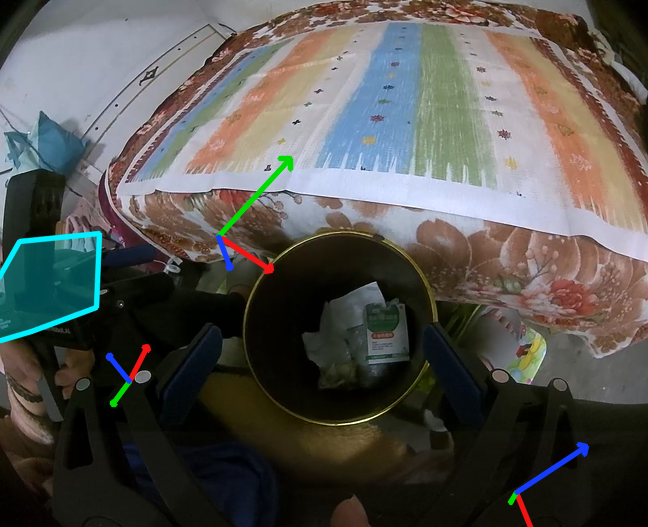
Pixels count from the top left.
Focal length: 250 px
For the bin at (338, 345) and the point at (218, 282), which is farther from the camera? point at (218, 282)
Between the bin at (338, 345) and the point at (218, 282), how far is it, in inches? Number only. 29.2
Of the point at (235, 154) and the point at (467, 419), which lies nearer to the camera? point at (467, 419)
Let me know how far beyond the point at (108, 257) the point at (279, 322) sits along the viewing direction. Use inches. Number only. 8.6
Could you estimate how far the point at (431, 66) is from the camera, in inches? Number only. 14.5
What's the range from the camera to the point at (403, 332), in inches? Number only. 15.0
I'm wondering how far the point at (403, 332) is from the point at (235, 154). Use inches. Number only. 16.7
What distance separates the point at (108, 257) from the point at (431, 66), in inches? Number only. 24.2
